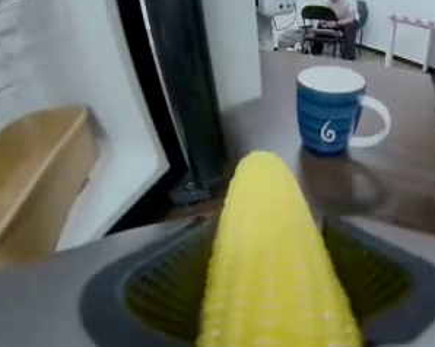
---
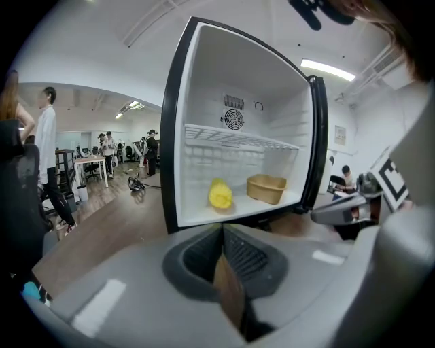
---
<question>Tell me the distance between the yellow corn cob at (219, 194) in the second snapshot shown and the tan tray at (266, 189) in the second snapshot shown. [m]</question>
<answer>0.134</answer>
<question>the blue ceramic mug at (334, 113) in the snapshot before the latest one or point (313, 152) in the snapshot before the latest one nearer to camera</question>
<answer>blue ceramic mug at (334, 113) in the snapshot before the latest one</answer>
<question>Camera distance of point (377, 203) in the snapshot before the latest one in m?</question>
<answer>0.186</answer>
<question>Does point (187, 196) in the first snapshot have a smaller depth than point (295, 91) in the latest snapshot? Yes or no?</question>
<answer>yes</answer>
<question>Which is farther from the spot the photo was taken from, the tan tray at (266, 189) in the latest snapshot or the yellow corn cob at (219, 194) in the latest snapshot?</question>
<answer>tan tray</answer>
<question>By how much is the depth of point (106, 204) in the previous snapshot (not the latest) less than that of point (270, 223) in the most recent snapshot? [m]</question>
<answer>0.078</answer>
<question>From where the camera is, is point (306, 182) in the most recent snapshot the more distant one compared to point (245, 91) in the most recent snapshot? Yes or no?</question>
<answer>no</answer>
